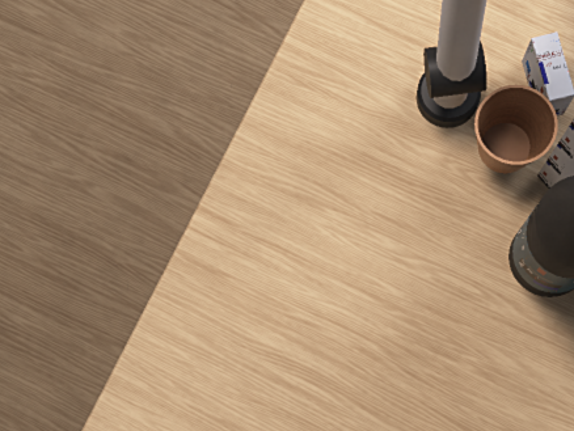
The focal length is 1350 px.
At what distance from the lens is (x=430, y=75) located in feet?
4.579

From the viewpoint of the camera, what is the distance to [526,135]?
1.518 m

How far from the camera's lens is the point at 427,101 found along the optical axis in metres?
1.499

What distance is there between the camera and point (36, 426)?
2245 millimetres

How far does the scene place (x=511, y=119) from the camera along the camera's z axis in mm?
1511

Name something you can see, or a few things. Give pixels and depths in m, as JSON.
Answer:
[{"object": "cup", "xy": [514, 127], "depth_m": 1.521}, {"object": "bottle", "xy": [570, 235], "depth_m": 1.233}, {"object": "box", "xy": [549, 71], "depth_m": 1.447}]

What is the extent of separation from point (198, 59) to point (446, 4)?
1.133 metres

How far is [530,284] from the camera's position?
1.455m

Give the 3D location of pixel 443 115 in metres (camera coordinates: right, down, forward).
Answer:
(0.172, -0.110, 1.495)

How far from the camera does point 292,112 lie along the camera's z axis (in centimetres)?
154.0

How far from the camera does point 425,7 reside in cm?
155.5

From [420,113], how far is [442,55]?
0.589ft

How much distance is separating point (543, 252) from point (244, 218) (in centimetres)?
37.4

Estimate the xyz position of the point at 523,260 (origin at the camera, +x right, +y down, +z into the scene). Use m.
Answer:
(0.243, 0.046, 1.397)
